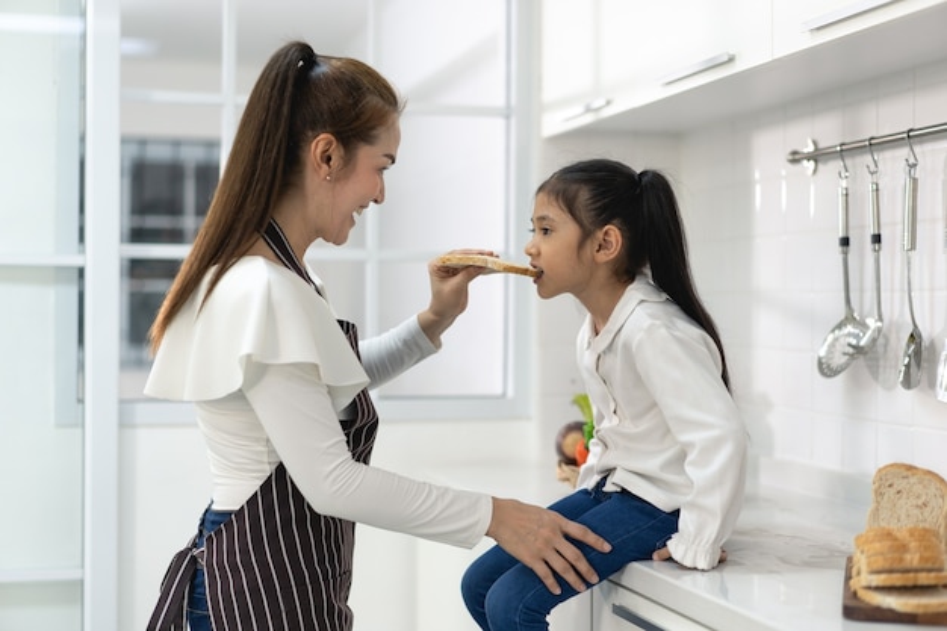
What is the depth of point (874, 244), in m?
2.139
